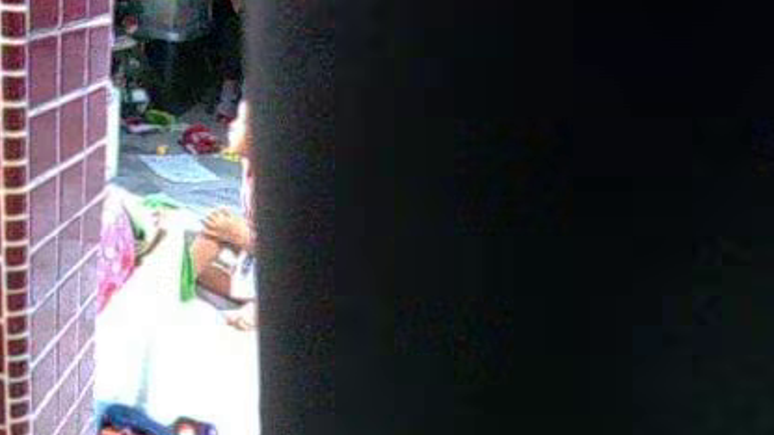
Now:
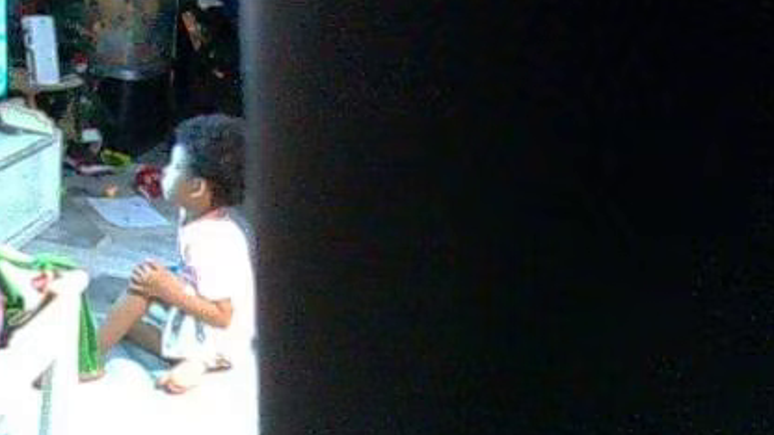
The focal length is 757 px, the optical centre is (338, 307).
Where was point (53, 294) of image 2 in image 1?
[163, 230]
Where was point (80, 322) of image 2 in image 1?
[183, 256]
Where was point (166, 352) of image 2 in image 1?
[235, 293]
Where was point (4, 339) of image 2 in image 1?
[137, 263]
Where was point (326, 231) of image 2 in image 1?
on the gripper
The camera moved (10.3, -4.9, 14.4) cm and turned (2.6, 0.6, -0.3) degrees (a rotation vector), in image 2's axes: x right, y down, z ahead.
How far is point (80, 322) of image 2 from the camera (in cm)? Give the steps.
Match in image 1: (183, 256)
Lens distortion: small
Corrected for the turn = (183, 256) rotated by (-2.6, -0.6, 0.3) degrees = (175, 290)
Shift in x = 175 − 80 = 95 px
Pixels from centre = 175 − 338 = -163 px
Depth = (focal length × move right − pixels from centre × move ahead) / shift = (757 × 10.3 − (-163) × 14.4) / 95 = (7797.1 − (-2347.2)) / 95 = 10144.3 / 95 = 106.8 cm
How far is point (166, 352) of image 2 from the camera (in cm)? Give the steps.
Match in image 1: (235, 293)
Lens distortion: small
Corrected for the turn = (235, 293) rotated by (-2.6, -0.6, 0.3) degrees = (227, 327)
Shift in x = 227 − 166 = 61 px
Pixels from centre = 227 − 338 = -111 px
Depth = (focal length × move right − pixels from centre × move ahead) / shift = (757 × 10.3 − (-111) × 14.4) / 61 = (7797.1 − (-1598.4)) / 61 = 9395.5 / 61 = 154.0 cm
